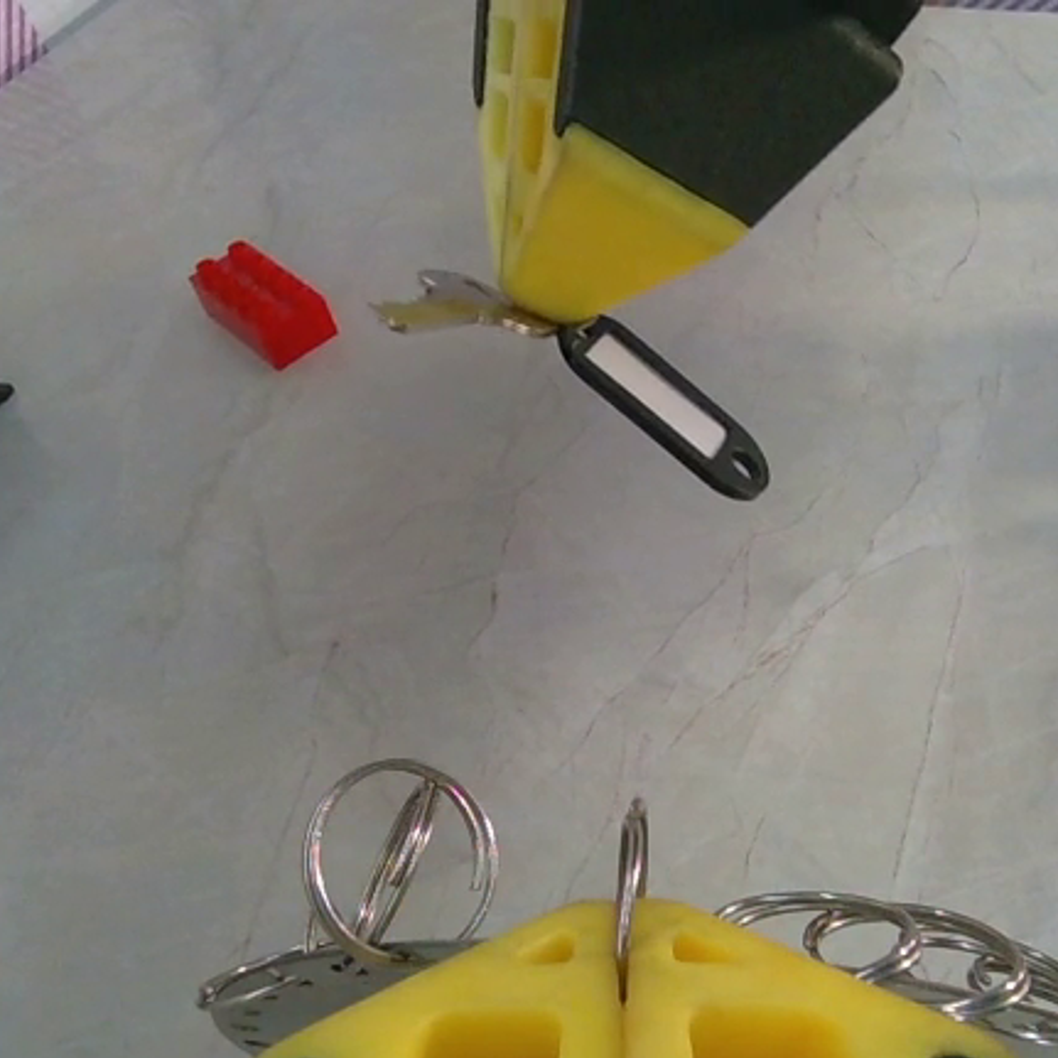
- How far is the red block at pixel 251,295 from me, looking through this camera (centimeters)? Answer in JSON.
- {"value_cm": 40.0}
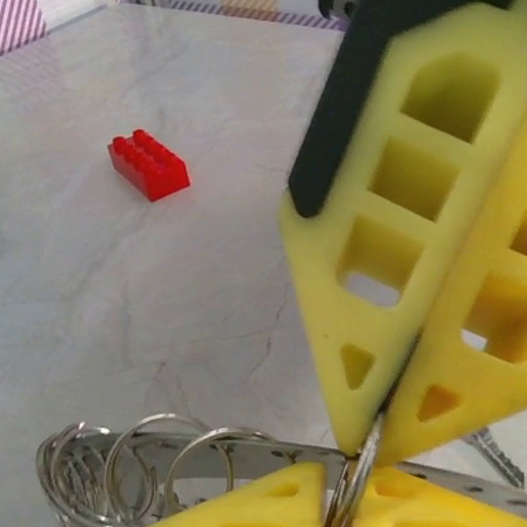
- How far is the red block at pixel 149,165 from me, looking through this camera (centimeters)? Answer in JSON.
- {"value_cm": 37.1}
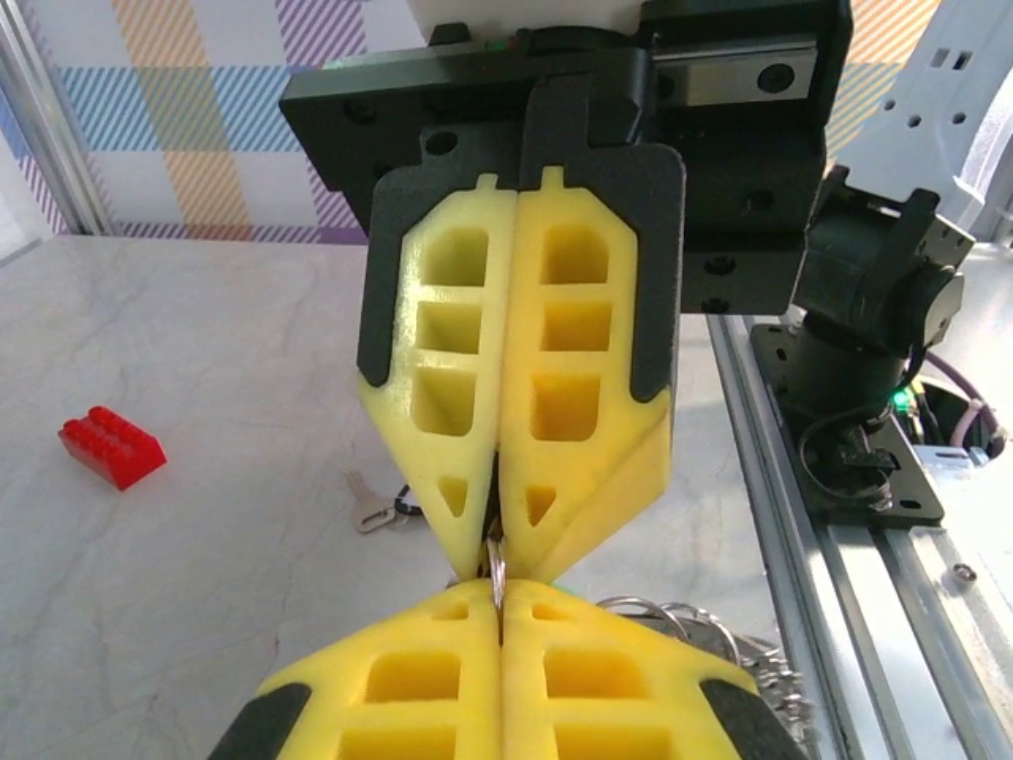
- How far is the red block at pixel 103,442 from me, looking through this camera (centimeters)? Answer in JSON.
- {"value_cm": 38.1}
